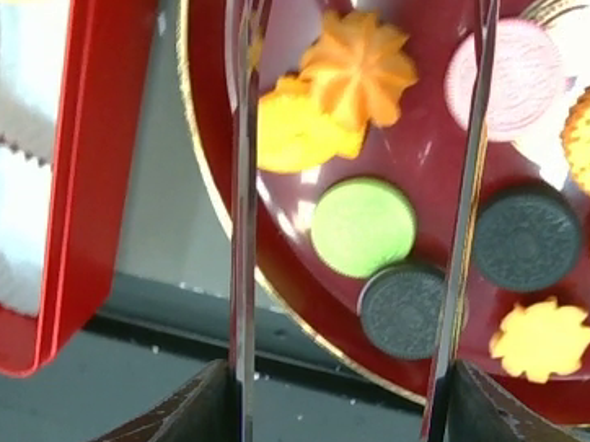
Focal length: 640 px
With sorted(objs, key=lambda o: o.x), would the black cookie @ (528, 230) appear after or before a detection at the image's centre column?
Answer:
After
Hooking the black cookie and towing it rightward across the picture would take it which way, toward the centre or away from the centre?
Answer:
Away from the centre
